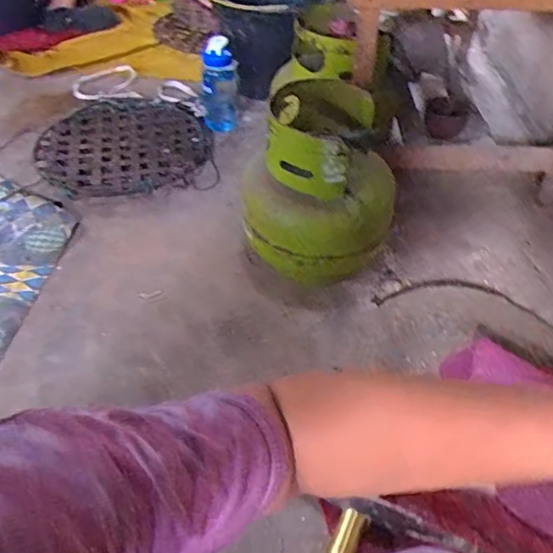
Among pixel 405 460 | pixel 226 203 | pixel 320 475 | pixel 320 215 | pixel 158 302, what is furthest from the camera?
pixel 226 203

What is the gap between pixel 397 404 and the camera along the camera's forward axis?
329mm

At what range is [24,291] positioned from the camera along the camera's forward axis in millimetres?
1050

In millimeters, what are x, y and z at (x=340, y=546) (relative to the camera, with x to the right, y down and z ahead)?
(77, 323, 685)

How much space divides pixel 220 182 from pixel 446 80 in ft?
1.83

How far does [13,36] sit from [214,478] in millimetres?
2237

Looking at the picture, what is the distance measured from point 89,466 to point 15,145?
1366 mm

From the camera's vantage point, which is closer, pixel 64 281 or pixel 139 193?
pixel 64 281

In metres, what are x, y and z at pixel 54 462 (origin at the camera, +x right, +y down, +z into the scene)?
(-0.093, 0.078, 0.240)

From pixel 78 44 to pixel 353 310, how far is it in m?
1.39

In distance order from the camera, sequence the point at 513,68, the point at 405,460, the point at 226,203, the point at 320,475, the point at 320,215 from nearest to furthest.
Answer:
the point at 405,460, the point at 320,475, the point at 320,215, the point at 226,203, the point at 513,68

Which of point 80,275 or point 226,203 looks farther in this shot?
point 226,203

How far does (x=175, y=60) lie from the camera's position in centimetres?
183.6

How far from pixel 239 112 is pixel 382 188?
66.4 cm

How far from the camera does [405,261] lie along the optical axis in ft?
4.08

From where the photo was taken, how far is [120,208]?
1.22 m

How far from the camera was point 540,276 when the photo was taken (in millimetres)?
1055

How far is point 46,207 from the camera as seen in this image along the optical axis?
121.7cm

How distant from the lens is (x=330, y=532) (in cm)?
74.0

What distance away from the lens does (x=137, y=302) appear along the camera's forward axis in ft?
3.38

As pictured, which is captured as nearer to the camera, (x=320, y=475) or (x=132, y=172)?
(x=320, y=475)

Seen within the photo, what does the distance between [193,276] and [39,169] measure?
54.0cm

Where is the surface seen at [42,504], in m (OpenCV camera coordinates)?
(-0.092, 0.089, 0.225)
